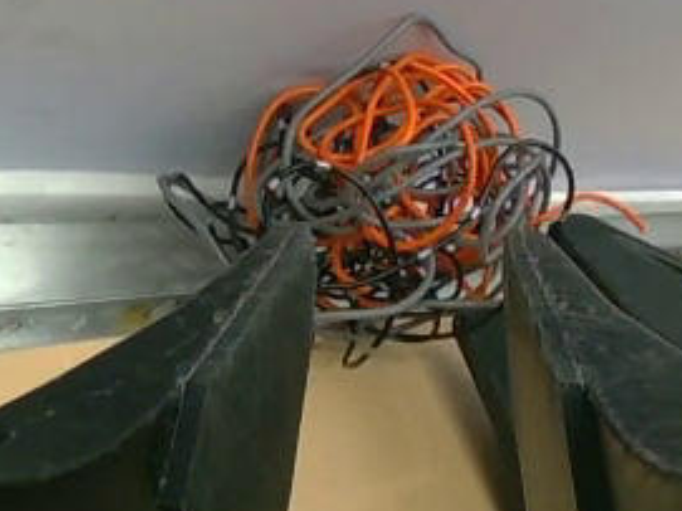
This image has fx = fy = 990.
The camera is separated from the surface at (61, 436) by 7.8 centimetres.
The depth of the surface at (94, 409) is 8.5 centimetres.
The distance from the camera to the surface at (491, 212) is 22.7 centimetres.
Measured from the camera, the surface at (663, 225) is 40.1 centimetres away.
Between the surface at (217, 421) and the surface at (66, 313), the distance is 12.5 centimetres.
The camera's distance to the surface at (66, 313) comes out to 21.2 centimetres.
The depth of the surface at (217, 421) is 9.6 centimetres.
